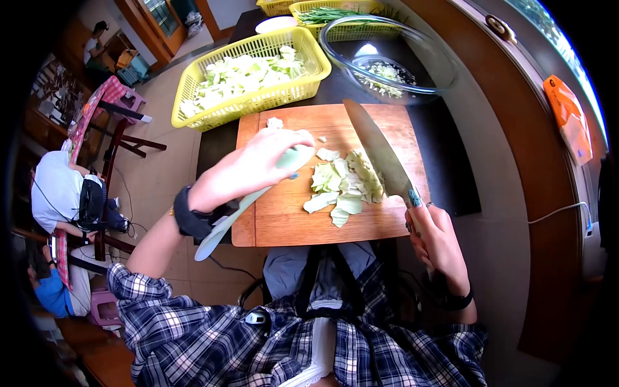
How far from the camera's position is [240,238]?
30.9cm

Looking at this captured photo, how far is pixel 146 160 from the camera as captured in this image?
1276 mm

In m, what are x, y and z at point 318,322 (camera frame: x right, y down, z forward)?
(0.015, 0.242, 0.347)

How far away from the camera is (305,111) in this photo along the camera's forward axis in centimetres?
36.0

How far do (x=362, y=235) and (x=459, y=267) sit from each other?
0.515ft

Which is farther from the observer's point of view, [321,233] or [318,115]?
[318,115]

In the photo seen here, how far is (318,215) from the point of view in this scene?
12.21 inches

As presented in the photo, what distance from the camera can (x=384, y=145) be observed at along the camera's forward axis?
25.2 centimetres

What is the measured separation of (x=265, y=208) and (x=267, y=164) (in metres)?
0.13

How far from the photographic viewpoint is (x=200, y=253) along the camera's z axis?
28.5cm

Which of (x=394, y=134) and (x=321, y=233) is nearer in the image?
(x=321, y=233)

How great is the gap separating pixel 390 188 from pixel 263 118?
0.886 feet

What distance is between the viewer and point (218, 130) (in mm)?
395

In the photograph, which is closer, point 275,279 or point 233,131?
point 233,131

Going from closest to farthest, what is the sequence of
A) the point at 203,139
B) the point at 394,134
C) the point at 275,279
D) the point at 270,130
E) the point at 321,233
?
the point at 270,130 → the point at 321,233 → the point at 394,134 → the point at 203,139 → the point at 275,279

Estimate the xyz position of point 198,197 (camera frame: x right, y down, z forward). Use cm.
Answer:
(-11.3, -0.4, 17.5)

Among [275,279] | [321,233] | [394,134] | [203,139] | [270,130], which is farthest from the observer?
[275,279]

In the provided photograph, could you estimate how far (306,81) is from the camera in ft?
1.03

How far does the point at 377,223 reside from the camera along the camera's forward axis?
0.983ft

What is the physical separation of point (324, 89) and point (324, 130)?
15.1 centimetres

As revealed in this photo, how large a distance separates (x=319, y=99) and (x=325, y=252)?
1.386 feet

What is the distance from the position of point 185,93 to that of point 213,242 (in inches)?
14.12

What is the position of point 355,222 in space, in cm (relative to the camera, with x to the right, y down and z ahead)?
(6.8, 3.2, 30.3)
